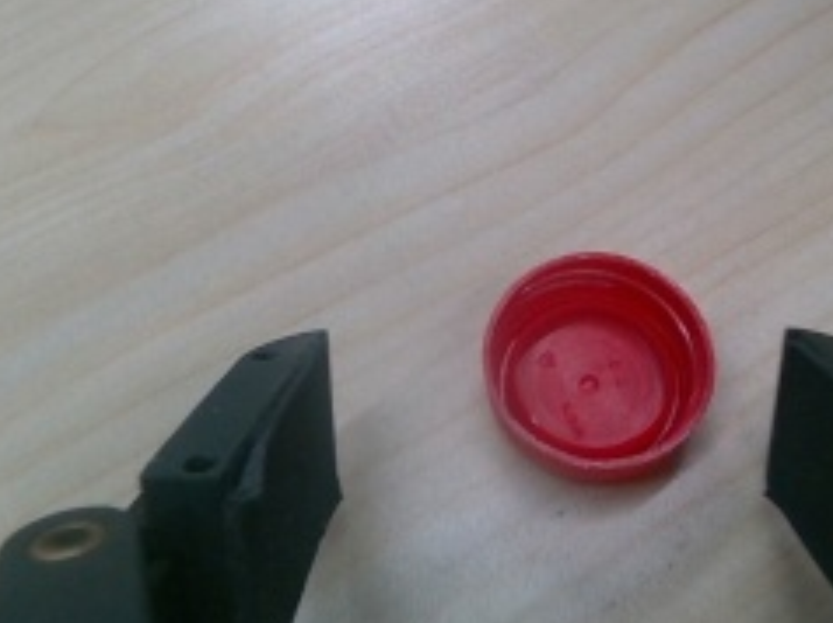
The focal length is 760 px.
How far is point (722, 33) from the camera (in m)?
0.15
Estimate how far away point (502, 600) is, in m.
0.11
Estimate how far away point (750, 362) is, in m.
0.12
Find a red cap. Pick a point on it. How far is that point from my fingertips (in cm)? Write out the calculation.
Where the fingertips would meet: at (544, 386), depth ≈ 11.4 cm
Red cap: at (600, 362), depth ≈ 11.8 cm
Forward = object depth - fingertip depth = 11.8 - 11.4 = 0.4 cm
Right of the fingertips ≈ 0.9 cm
Down from the fingertips ≈ -0.3 cm
Distance = √(forward² + right² + down²) = √(0.4² + 0.9² + (-0.3)²) = 1.0 cm
